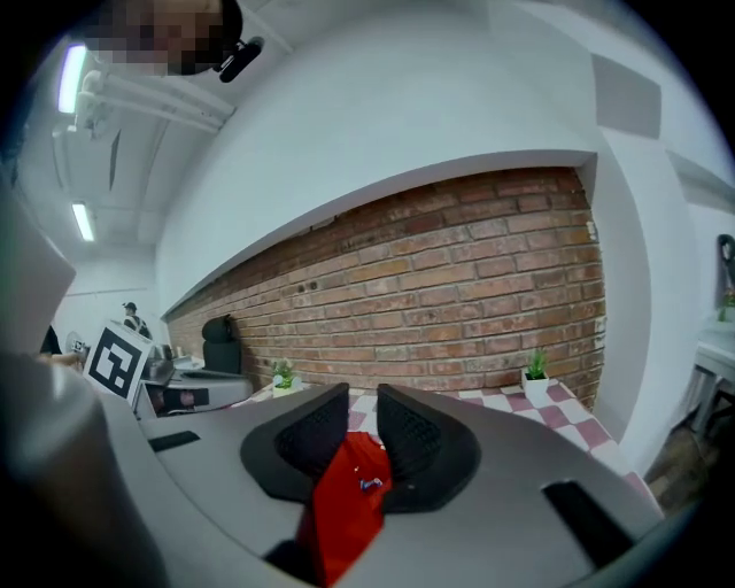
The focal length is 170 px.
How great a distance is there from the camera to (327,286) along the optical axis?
67.0 centimetres

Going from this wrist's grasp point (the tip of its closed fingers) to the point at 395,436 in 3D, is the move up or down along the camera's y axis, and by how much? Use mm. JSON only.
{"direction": "down", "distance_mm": 26}

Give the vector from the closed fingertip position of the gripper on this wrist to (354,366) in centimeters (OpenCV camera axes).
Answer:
(-2.5, 20.5, 54.5)

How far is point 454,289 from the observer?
1.607ft

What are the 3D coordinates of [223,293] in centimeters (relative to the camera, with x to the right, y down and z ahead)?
(-100.0, -5.3, 105.3)

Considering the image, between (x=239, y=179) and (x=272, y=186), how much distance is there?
34.6 centimetres

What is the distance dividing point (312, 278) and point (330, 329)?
219 millimetres

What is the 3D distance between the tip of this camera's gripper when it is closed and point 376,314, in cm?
49.6

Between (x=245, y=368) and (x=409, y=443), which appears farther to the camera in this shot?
(x=245, y=368)

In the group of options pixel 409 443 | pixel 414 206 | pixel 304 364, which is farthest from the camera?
pixel 304 364

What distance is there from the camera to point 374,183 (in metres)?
0.422

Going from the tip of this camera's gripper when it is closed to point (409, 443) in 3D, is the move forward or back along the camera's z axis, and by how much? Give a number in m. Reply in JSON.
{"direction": "back", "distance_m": 0.034}

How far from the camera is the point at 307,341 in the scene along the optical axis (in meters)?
0.739

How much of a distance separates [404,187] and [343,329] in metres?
0.527

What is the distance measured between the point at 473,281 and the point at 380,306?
0.306m

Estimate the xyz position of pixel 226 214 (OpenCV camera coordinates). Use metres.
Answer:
(-0.732, -0.468, 0.738)

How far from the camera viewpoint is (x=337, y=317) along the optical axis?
0.664 meters

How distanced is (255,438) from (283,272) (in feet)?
2.671

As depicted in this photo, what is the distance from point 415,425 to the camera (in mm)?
72

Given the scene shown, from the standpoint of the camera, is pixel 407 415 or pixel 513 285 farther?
pixel 513 285

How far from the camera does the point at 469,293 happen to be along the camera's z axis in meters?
0.472

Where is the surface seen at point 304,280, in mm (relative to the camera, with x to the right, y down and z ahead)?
(-245, -85, 716)

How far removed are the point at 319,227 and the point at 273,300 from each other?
0.423 metres

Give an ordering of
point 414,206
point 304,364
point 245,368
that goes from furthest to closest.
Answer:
point 245,368 > point 304,364 > point 414,206

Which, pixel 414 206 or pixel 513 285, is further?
pixel 414 206

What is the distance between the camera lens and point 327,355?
699mm

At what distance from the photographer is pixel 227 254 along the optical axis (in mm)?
741
